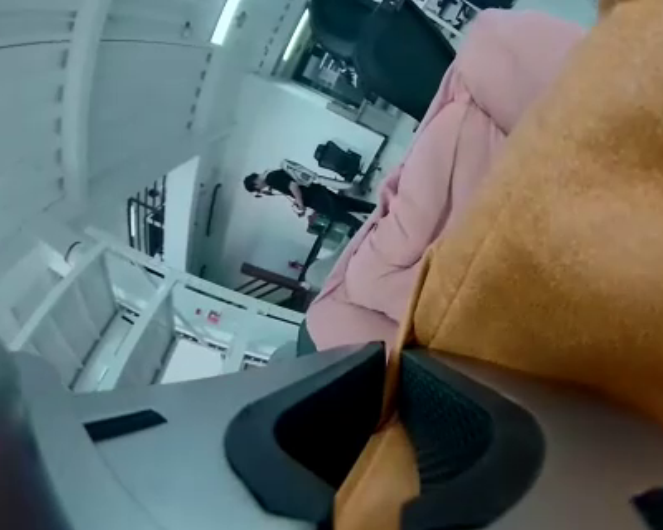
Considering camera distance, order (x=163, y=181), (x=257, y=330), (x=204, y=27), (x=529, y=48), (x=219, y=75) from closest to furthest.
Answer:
(x=529, y=48), (x=257, y=330), (x=204, y=27), (x=219, y=75), (x=163, y=181)

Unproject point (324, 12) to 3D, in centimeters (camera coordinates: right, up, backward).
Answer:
(-5.0, 53.0, -37.8)

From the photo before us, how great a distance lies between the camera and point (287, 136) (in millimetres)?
4140

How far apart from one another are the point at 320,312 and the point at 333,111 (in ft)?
14.21

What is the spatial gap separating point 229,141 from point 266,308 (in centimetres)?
404.7

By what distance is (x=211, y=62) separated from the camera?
254.3cm

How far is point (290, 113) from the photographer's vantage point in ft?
12.86

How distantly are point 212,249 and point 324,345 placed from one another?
18.171ft

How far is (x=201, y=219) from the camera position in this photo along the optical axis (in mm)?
4672

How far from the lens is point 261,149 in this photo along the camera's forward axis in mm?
4277

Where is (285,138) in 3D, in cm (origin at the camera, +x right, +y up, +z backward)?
(-89.5, 221.3, -415.8)

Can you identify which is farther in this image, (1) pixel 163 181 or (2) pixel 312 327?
(1) pixel 163 181

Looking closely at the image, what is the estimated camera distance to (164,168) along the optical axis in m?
2.61

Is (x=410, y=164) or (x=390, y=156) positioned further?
(x=390, y=156)

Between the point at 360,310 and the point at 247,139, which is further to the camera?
the point at 247,139

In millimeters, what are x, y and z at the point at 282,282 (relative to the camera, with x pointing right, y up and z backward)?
(-932, -338, -4918)

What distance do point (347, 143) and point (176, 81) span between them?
2.85 metres

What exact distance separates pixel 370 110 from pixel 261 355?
418.5cm

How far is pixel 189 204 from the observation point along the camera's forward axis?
3.77 m

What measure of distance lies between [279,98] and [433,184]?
4558 millimetres

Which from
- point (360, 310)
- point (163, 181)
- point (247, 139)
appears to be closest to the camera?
point (360, 310)

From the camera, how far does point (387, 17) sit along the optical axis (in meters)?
0.37

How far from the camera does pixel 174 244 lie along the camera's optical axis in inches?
166.66
